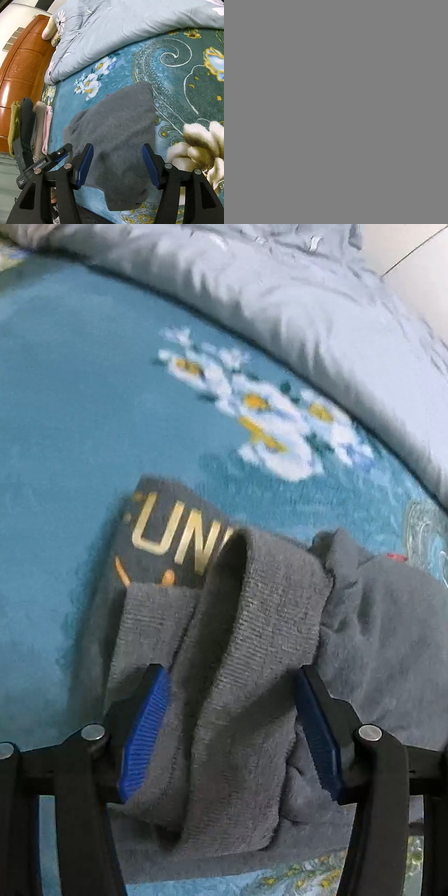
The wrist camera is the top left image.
What is the true 3D distance from the point at (x=203, y=116) to the point at (x=77, y=80)? Roughly is fine.
44 cm.
please estimate depth for the point at (x=148, y=61)
Roughly is fine.
21 cm.
Which is nearer in depth, the point at (x=77, y=80) or the point at (x=97, y=61)?
The point at (x=97, y=61).
Need the farther of the point at (x=48, y=64) and the point at (x=75, y=164) from the camera.
The point at (x=48, y=64).
